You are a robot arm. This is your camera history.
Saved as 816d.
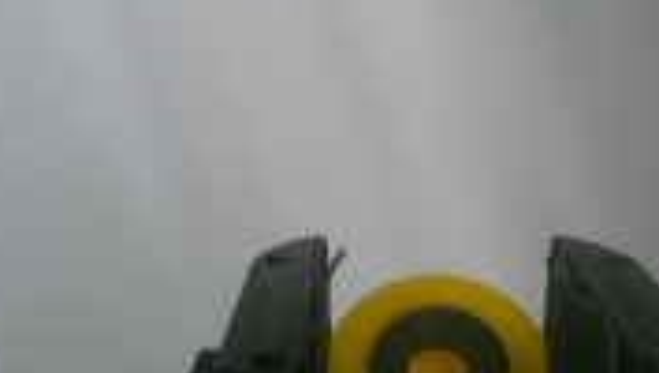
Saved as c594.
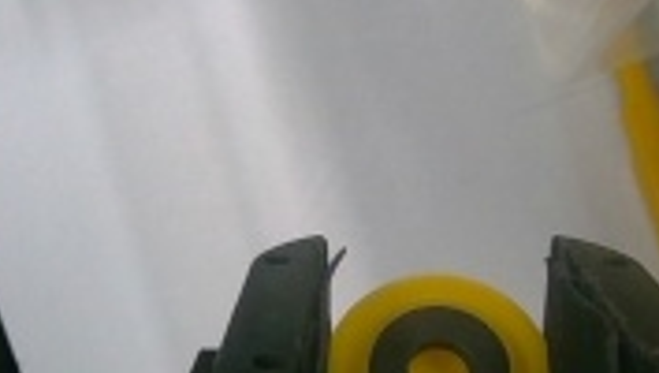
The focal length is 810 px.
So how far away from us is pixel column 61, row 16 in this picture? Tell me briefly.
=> Maybe 42.5 centimeters.
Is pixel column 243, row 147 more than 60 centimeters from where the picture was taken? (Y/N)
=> N
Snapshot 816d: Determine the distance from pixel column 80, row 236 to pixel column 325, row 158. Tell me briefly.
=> 7.3 centimeters or so.
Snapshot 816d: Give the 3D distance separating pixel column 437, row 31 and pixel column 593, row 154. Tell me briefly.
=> Somewhere around 5.3 centimeters.
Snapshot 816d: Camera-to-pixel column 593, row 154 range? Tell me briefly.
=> It's roughly 21.5 centimeters from the lens.
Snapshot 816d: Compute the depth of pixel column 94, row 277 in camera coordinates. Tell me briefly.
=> Approximately 23.1 centimeters.
